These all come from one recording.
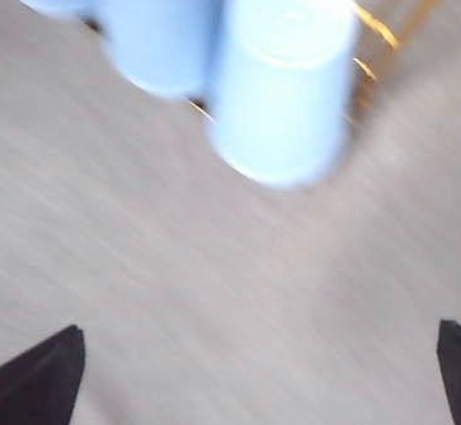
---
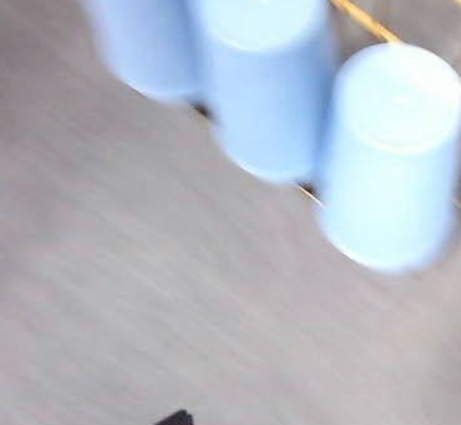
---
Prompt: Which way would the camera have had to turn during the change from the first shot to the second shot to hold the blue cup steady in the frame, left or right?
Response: right

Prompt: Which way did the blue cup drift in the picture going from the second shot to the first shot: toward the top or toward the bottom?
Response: toward the top

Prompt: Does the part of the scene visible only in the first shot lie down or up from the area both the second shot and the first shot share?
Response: down

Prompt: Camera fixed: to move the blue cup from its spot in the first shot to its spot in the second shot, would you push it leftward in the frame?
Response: no

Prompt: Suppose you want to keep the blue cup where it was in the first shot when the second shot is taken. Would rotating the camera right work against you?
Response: no

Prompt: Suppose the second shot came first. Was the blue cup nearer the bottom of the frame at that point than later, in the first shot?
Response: yes

